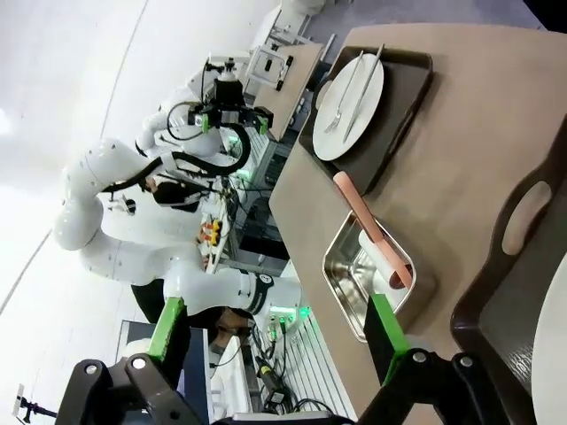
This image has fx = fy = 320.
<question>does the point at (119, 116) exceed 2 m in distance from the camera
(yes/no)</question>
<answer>yes</answer>
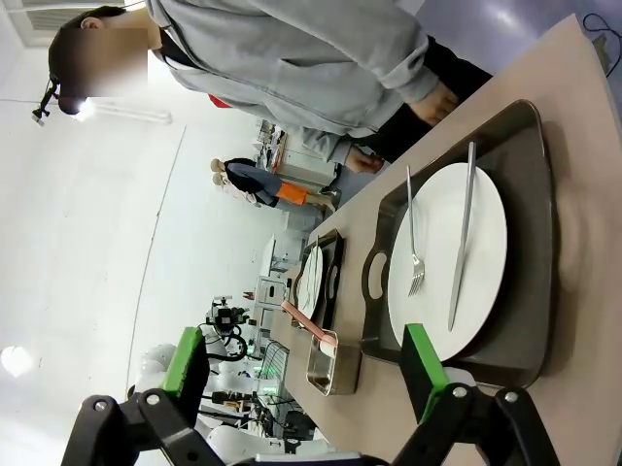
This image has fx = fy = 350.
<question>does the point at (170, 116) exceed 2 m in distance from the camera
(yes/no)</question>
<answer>yes</answer>
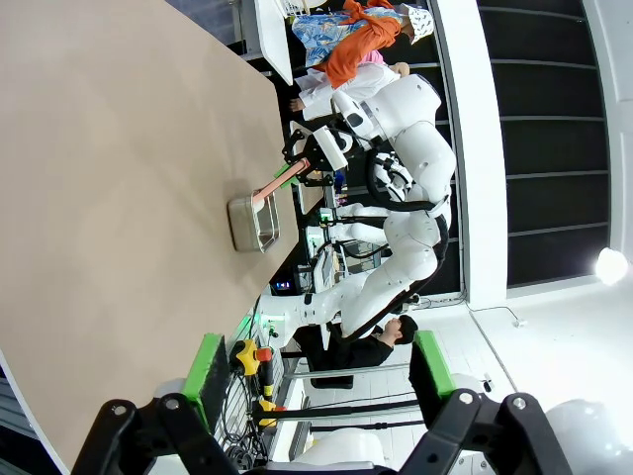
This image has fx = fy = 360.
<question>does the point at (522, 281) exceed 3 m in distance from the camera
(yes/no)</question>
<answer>yes</answer>
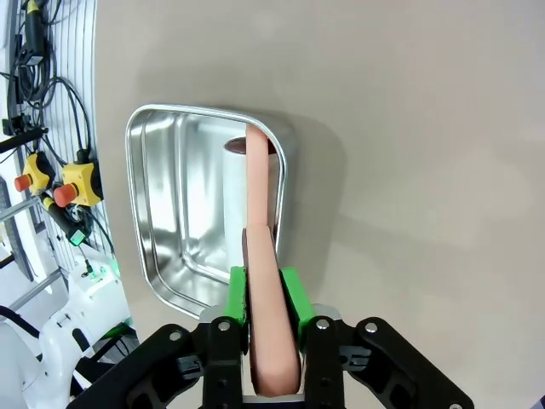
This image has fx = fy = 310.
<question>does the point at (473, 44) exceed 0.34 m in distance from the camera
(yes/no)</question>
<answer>no</answer>
